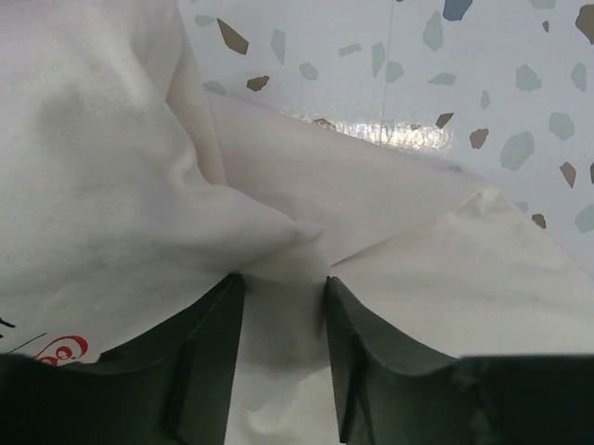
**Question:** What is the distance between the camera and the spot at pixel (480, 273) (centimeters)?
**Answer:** 15.9 centimeters.

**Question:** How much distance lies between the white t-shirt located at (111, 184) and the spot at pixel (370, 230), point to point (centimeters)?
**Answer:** 10.2 centimeters.

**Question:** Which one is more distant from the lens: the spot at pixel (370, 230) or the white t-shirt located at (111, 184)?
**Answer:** The spot at pixel (370, 230).

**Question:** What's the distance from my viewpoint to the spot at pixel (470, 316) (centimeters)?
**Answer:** 16.3 centimeters.

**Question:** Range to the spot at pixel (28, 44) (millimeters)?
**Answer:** 82 millimeters.

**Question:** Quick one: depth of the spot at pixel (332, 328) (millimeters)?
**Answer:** 115 millimeters.

